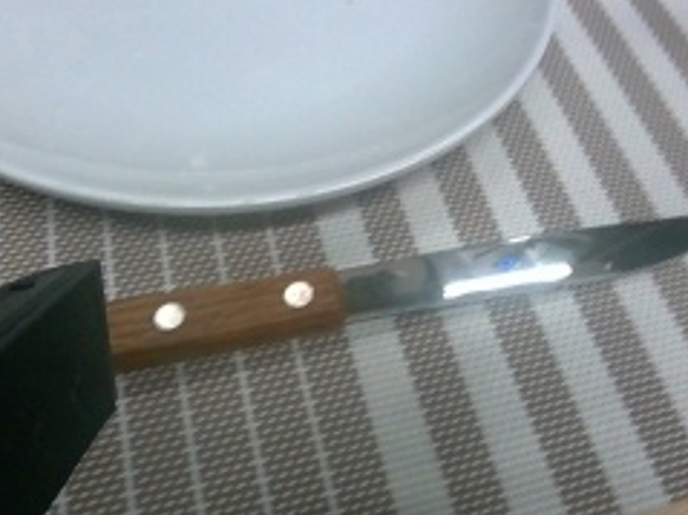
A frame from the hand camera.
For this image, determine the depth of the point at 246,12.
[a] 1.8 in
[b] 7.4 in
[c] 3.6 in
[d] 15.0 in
b
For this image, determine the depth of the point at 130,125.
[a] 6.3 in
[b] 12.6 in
a
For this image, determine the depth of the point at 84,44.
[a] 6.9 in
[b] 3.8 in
a
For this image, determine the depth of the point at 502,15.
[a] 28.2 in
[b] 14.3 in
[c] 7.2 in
c
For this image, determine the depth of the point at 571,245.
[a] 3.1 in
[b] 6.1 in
b
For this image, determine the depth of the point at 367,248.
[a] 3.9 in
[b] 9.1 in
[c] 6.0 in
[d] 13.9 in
c
